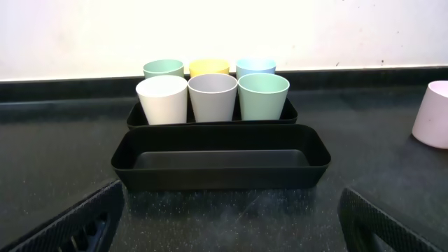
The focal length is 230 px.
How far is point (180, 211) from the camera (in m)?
0.253
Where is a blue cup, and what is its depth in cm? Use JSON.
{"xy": [249, 66], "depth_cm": 42.2}
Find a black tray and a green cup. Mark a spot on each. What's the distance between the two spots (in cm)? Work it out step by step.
Black tray: at (221, 157), depth ≈ 32.6 cm
Green cup: at (268, 101), depth ≈ 32.3 cm
Difference in the image plane ≈ 10.4 cm
Depth difference = 32.6 - 32.3 = 0.3 cm
Straight-line distance = √(difference in the image plane² + depth difference²) = √(10.4² + 0.3²) = 10.4 cm
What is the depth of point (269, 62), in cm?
41.9
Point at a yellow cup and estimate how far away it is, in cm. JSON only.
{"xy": [215, 63], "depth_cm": 41.9}
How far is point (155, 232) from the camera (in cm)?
23.3
